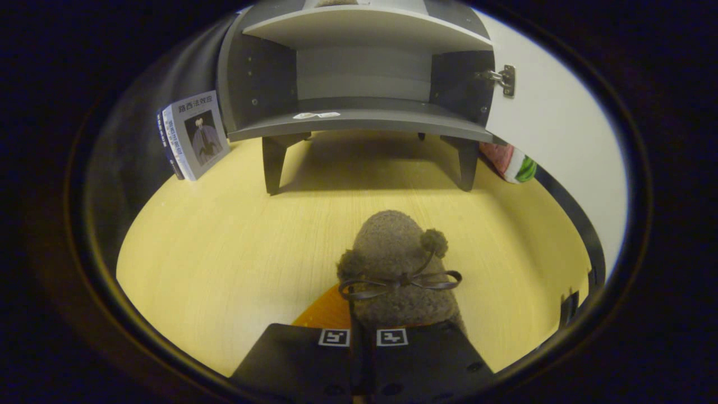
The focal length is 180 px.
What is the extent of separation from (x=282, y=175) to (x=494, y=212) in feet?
1.20

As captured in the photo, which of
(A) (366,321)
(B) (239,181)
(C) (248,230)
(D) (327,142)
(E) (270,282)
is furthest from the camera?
(D) (327,142)

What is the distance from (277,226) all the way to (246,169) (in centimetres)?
22.1

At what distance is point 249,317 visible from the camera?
0.12m

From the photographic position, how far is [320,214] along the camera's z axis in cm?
23.3

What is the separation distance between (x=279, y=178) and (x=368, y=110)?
180 millimetres

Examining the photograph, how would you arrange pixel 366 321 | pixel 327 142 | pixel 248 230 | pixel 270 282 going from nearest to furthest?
1. pixel 366 321
2. pixel 270 282
3. pixel 248 230
4. pixel 327 142

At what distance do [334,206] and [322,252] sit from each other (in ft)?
0.26

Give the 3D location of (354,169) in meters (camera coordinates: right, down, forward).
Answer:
(-0.016, -0.082, 0.319)

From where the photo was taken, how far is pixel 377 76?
0.33 meters

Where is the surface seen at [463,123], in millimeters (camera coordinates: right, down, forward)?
(143, -143, 210)

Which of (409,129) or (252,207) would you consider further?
(252,207)

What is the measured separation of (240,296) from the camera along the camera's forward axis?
0.452ft

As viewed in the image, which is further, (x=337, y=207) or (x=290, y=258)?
(x=337, y=207)

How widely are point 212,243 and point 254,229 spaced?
0.236 ft

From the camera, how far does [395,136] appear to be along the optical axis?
0.47 meters

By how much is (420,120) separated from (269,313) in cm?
28.9

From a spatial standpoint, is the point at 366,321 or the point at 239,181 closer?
the point at 366,321

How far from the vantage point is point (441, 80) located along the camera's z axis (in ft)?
0.93

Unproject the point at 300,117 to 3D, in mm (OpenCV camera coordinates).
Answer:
(-77, -127, 187)

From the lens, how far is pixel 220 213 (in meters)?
0.23

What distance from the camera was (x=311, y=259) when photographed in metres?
0.18

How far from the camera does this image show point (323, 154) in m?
0.37
